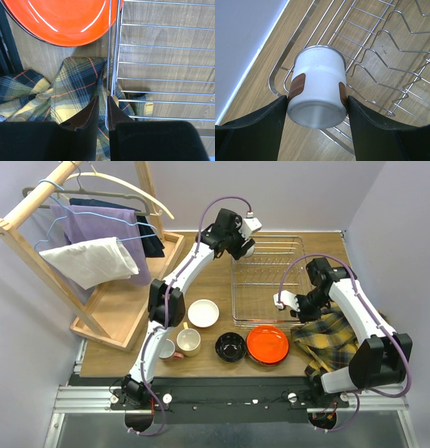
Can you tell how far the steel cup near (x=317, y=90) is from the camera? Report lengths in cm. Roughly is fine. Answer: 12
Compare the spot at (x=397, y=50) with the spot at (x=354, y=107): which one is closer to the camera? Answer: spot at (x=354, y=107)
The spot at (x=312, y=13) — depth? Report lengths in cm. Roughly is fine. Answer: 31
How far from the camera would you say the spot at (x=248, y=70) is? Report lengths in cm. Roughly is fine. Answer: 34
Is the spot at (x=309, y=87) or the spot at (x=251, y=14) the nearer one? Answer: spot at (x=309, y=87)
